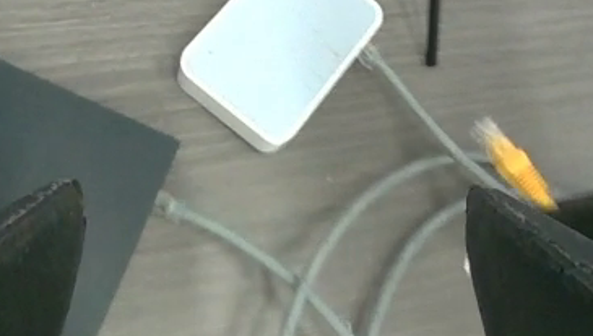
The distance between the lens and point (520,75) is 17 inches.
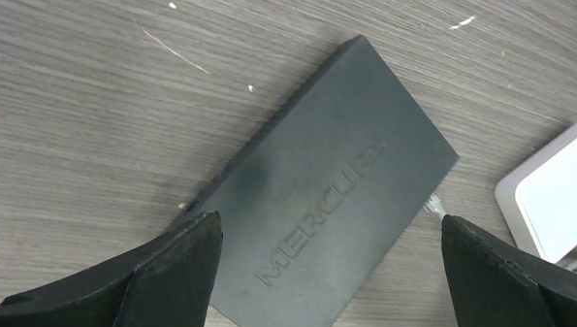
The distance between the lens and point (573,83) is 13 inches.
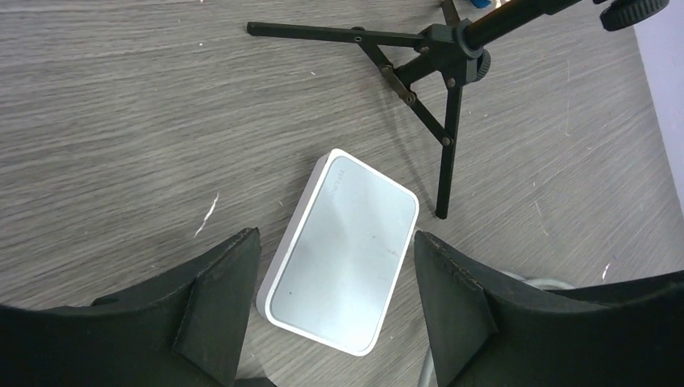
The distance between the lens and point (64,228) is 6 inches.
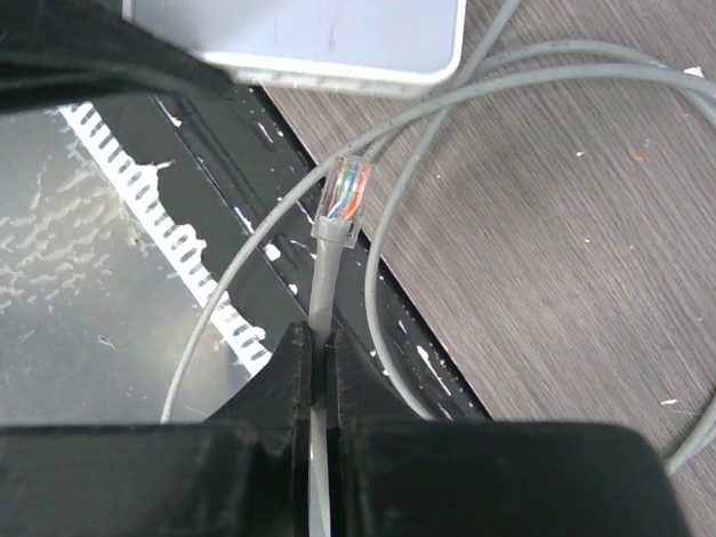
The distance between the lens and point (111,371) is 15 inches.
